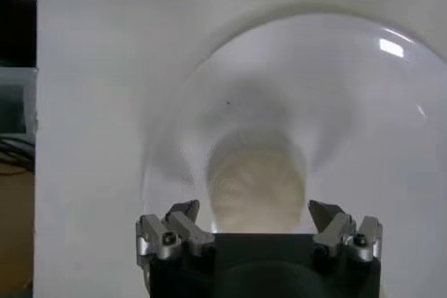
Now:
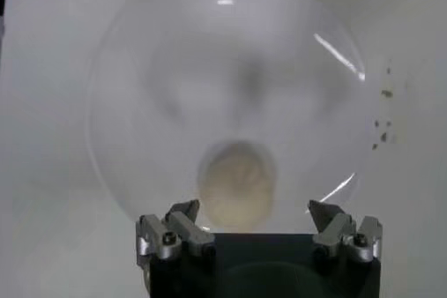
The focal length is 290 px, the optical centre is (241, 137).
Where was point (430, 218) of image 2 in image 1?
out of view
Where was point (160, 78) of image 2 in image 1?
[226, 161]
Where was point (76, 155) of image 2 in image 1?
[132, 267]
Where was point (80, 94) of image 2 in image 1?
[131, 191]
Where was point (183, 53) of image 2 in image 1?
[251, 127]
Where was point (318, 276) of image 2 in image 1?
on the gripper
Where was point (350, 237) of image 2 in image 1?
on the gripper
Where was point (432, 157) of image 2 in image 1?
out of view
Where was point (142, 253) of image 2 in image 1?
on the gripper
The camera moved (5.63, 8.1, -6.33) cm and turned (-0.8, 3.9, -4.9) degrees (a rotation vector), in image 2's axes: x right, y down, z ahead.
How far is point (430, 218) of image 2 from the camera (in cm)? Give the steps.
Same point in image 1: out of view, so can't triangulate
Depth ≈ 37.7 cm
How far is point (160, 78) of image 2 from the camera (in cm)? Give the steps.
Same point in image 1: (226, 161)
Lens distortion: small
Corrected for the turn = (226, 161) rotated by (0.8, -3.9, 4.9) degrees = (204, 155)
Shift in y = 155 − 78 = 77 px
Pixels from centre = 155 − 137 = 18 px
Depth = (focal length × move down − pixels from centre × move ahead) ÷ shift = (290 × 8.1 − 18 × (-6.33)) ÷ 77 = (2349 − (-113.94)) ÷ 77 = 2462.94 ÷ 77 = 32.0 cm
